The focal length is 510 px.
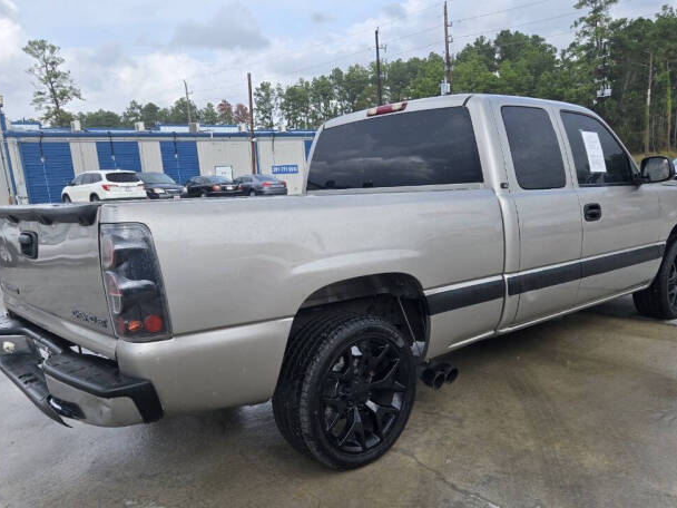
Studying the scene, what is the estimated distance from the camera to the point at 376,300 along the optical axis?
9.33ft

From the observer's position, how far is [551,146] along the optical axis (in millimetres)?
3374

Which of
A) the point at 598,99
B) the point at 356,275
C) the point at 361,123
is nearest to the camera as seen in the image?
the point at 356,275

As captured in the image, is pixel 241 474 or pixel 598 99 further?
pixel 598 99

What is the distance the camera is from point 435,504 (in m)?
2.17

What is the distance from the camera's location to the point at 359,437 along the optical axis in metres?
2.48

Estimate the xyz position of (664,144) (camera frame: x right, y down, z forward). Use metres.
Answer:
(38.01, -12.79, 58.52)

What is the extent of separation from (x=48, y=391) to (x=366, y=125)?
2522 millimetres

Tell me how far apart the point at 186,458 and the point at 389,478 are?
42.1 inches

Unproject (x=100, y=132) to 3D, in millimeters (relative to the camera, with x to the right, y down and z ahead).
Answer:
(-15881, -8161, 34198)

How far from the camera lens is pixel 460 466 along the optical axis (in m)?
2.45

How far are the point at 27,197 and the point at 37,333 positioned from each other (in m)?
32.3

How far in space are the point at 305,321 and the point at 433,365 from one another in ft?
2.64

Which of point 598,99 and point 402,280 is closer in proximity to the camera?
point 402,280

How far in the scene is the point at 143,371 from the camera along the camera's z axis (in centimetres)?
188

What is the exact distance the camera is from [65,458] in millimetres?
2715

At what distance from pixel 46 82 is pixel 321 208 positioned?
64.4 metres

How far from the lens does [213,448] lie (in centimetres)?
275

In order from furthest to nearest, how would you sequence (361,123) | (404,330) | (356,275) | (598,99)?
(598,99)
(361,123)
(404,330)
(356,275)

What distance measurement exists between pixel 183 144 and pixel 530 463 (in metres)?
38.2

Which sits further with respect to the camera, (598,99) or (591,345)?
(598,99)

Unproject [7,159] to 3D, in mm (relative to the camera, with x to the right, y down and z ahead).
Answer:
(-20050, -5703, 31061)

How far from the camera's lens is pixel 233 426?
9.87 ft
